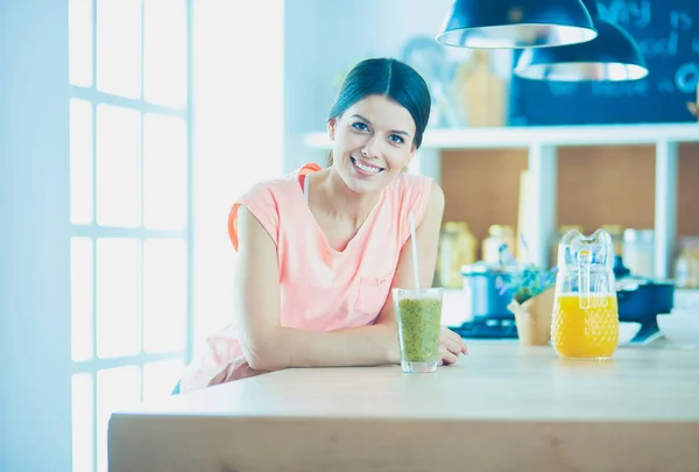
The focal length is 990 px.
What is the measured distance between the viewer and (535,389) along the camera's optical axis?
1.38 metres

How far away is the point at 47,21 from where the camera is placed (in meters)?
2.79

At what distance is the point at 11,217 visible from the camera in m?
2.71

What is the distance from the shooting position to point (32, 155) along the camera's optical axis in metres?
2.76

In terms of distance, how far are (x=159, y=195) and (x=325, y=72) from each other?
130cm

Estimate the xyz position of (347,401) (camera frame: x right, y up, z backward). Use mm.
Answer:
(-2, -211, -1266)

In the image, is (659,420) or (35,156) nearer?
(659,420)

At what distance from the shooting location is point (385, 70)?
2006mm

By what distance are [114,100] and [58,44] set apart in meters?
0.65

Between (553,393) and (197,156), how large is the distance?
2.97 m

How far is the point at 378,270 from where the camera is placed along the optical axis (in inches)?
84.4

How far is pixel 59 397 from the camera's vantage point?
2.92 metres

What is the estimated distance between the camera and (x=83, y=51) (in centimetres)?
328

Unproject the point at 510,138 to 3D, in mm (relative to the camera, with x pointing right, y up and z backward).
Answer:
(699, 424, -4297)

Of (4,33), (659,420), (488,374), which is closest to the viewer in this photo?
(659,420)

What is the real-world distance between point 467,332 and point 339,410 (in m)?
1.40

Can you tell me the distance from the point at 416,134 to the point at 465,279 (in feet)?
2.20

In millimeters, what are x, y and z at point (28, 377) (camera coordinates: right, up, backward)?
(-901, -396, -2787)

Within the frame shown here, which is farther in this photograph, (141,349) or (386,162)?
(141,349)

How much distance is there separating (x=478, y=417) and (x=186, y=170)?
310 centimetres

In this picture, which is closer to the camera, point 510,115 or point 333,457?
point 333,457

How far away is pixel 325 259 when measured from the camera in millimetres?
2135

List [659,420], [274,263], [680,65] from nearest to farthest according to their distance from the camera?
[659,420] → [274,263] → [680,65]
